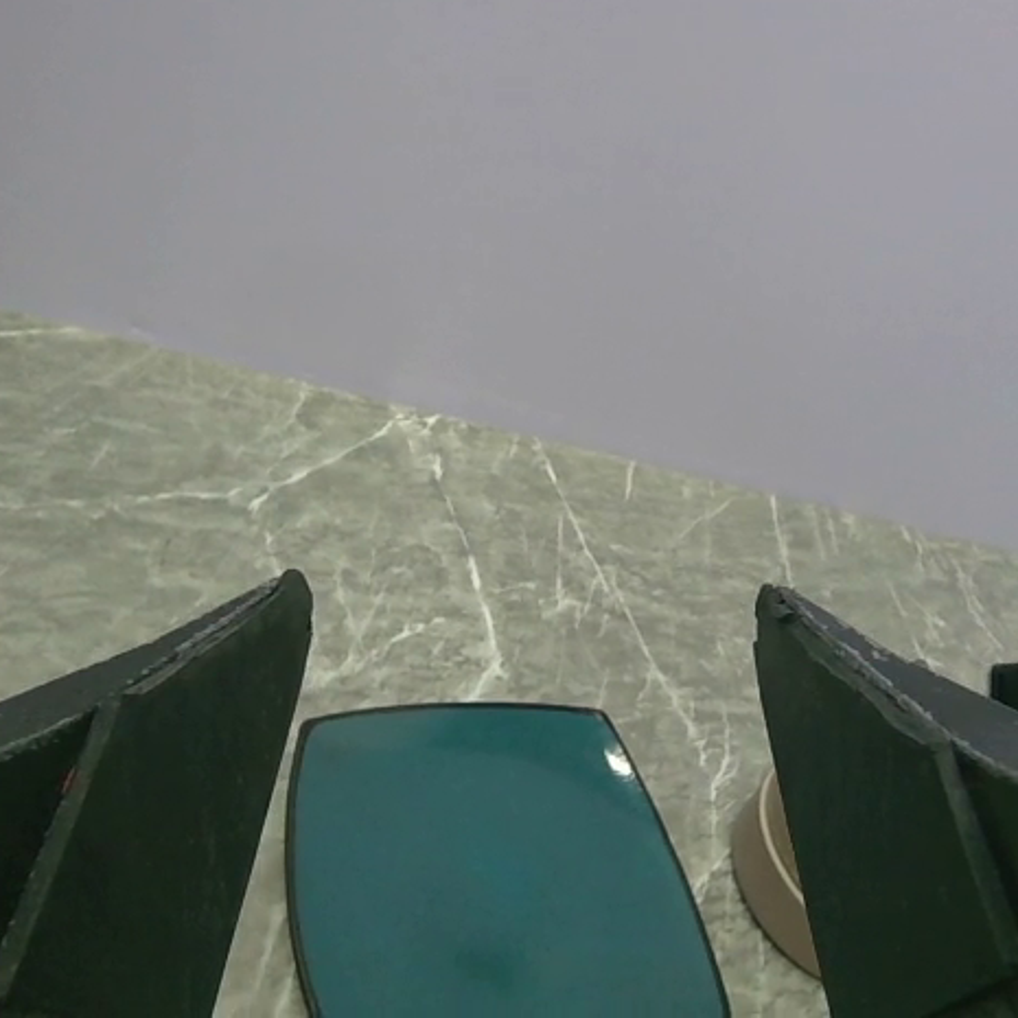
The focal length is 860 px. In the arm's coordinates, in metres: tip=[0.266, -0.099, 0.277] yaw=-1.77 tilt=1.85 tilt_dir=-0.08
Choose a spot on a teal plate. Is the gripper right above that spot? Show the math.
Teal plate: at (482, 865)
Spot straight below the gripper: below the image
Gap right in the image ≈ 0.068 m
Gap up in the image ≈ 0.118 m
Image right, in the arm's axes = (cos(yaw), sin(yaw)) = (cos(-1.77), sin(-1.77)) = (-0.198, -0.980)
Image up, in the arm's axes = (-sin(yaw), cos(yaw)) = (0.980, -0.198)
Move = gap right · image right + gap up · image up = 0.068 · (-0.198, -0.980) + 0.118 · (0.980, -0.198) = (0.102, -0.090) m
Goal = tip + move = (0.266, -0.099) + (0.102, -0.090) = (0.368, -0.189) m
Distance to move = √(0.102² + (-0.090)²) = 0.136 m
Lined up (within 0.02 m)? 0.136 ≥ 0.02, so no
